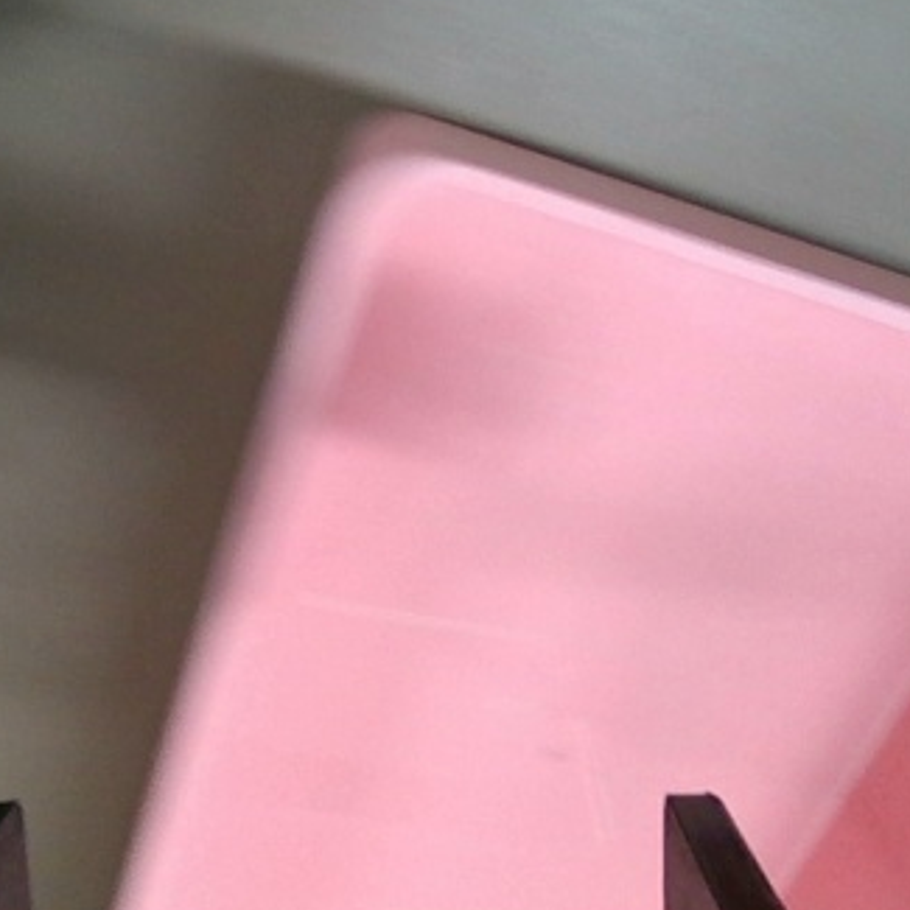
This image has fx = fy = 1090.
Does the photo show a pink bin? Yes
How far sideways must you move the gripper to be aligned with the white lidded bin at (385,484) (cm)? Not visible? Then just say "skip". skip
